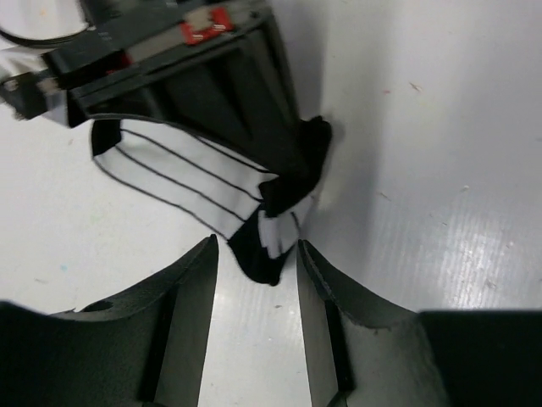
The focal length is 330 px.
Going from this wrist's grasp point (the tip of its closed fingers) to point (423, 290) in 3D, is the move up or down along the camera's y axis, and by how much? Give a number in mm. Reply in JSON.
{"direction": "down", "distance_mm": 28}

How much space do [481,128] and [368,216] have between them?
2.80 inches

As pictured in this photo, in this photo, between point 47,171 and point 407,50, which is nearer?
point 407,50

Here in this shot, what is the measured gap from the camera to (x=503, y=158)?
162mm

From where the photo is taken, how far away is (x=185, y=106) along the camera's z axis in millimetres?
165

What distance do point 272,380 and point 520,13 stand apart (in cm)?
24.3

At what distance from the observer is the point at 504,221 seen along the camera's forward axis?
0.164m

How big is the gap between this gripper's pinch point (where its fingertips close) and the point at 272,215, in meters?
0.039

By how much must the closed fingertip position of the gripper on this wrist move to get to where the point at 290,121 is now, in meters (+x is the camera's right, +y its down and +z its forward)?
(0.016, -0.060, 0.017)

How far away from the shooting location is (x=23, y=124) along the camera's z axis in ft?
0.937

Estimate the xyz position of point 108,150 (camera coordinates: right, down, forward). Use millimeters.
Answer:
(-123, -42, 252)

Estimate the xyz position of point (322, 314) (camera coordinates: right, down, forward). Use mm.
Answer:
(12, 26, 78)

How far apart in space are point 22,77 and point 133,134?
0.073 m

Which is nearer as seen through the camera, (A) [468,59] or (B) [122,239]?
(A) [468,59]

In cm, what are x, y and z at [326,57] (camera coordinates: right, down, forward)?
(3.3, -8.5, 19.0)

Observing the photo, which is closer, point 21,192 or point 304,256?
point 304,256

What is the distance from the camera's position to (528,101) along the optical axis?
0.157 meters

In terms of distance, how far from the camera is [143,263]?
0.247 m

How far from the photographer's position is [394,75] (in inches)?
6.99

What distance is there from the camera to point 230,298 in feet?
0.729

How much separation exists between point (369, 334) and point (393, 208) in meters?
0.150

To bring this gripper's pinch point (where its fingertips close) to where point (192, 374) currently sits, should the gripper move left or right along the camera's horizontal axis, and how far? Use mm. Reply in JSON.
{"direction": "left", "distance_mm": 18}

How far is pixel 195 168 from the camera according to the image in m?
0.226

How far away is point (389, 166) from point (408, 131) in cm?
2.1

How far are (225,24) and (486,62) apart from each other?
0.424 feet

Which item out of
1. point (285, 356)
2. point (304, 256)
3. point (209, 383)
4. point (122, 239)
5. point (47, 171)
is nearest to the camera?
point (304, 256)

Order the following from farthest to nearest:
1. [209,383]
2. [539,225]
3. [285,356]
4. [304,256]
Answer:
[209,383]
[285,356]
[539,225]
[304,256]
